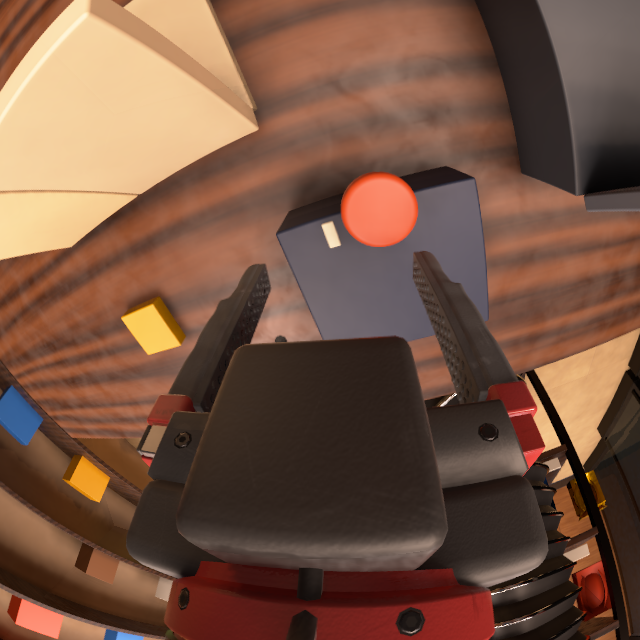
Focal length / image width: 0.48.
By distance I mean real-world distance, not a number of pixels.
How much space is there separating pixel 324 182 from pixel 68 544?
8.840ft

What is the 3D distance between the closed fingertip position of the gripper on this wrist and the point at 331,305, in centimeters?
6.4

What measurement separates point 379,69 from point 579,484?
4.316 ft

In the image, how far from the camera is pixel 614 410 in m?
1.538

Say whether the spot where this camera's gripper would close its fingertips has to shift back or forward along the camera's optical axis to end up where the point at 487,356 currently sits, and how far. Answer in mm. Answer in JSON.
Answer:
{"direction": "back", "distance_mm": 81}

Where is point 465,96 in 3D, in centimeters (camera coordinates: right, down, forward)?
(11.5, -17.7, 17.6)

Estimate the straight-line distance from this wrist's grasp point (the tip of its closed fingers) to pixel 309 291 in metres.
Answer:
0.060

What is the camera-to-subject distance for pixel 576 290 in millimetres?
265

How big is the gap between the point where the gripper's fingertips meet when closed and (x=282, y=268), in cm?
12.3

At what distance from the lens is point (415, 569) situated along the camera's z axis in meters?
0.035

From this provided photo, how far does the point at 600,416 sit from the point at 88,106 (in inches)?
121.72

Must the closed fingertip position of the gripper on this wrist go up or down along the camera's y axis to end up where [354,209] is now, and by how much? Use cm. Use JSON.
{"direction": "up", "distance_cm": 3.3}

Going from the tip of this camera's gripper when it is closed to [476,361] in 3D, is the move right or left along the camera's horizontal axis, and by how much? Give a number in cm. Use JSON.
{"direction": "right", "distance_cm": 3.7}

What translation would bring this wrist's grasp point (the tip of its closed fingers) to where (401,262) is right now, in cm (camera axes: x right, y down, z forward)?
(4.6, -1.2, 3.8)

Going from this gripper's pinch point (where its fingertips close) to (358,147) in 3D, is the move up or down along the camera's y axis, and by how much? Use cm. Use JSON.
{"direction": "up", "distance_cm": 10.8}

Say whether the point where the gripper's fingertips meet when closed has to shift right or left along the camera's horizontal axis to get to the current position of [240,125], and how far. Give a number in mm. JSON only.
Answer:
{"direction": "left", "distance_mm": 64}

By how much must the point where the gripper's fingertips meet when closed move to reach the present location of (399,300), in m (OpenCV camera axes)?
(0.048, 0.013, 0.056)

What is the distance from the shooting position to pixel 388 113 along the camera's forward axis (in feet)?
0.635

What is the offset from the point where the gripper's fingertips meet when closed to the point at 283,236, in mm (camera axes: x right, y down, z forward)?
(-36, -29, 32)

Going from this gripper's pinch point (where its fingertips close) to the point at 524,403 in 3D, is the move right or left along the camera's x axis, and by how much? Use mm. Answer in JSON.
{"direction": "right", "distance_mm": 44}
